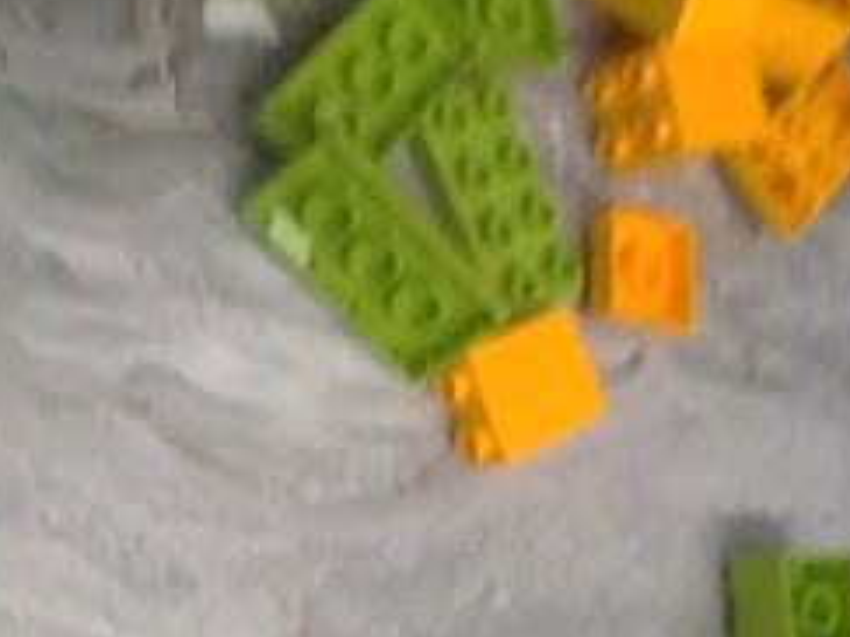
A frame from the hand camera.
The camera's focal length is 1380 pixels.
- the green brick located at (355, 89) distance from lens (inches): 13.6
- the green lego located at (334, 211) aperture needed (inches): 1.2
